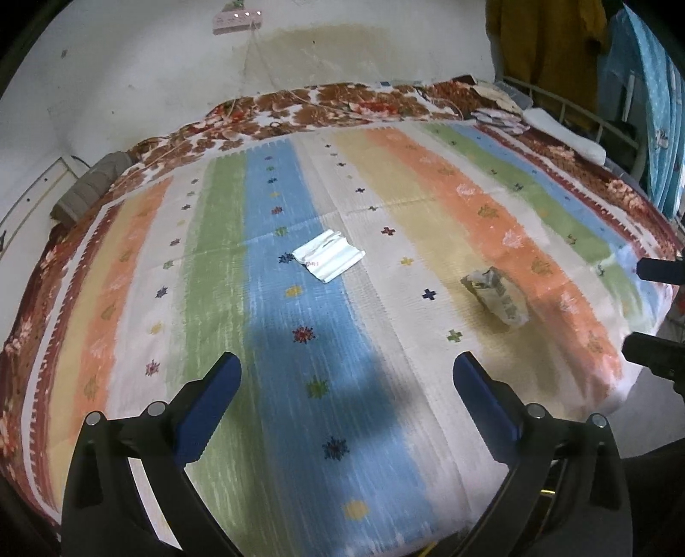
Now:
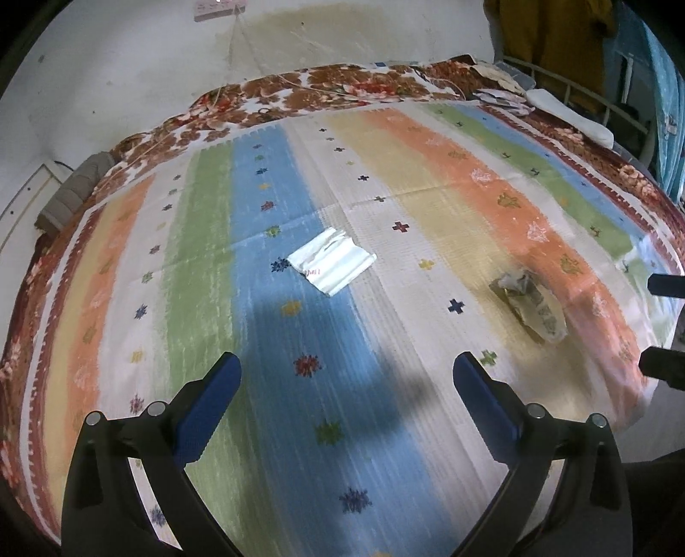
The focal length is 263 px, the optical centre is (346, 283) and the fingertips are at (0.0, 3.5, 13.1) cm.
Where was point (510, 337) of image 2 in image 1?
[476, 322]
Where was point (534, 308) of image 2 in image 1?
[498, 298]
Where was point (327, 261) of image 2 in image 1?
[325, 255]
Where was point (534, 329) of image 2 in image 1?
[497, 315]
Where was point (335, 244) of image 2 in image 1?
[332, 242]
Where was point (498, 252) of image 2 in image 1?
[472, 254]
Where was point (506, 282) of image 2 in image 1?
[473, 276]
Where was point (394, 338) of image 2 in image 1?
[375, 318]
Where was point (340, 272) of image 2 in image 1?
[335, 264]
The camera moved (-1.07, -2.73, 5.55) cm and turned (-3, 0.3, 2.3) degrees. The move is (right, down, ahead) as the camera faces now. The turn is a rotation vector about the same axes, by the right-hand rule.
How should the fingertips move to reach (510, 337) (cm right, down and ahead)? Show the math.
Match in image 1: (476, 322)
Lens distortion: too large to triangulate
Depth ≈ 20.4 cm
Right of the camera ≈ 15.0 cm
Down from the camera ≈ 5.0 cm
Offset = (right, down, depth) − fingertips = (15.0, 5.0, 20.4) − (0.0, 3.5, 13.1) = (15.0, 1.5, 7.3) cm
Would the fingertips close on that exact spot? no
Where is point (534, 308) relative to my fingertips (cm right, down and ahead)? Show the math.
Match in image 1: (498, 298)
Lens distortion: too large to triangulate
Depth ≈ 20.3 cm
Right of the camera ≈ 17.8 cm
Down from the camera ≈ 2.4 cm
Offset = (right, down, depth) − fingertips = (17.8, 2.4, 20.3) − (0.0, 3.5, 13.1) = (17.8, -1.1, 7.2) cm
Would the fingertips close on that exact spot? no
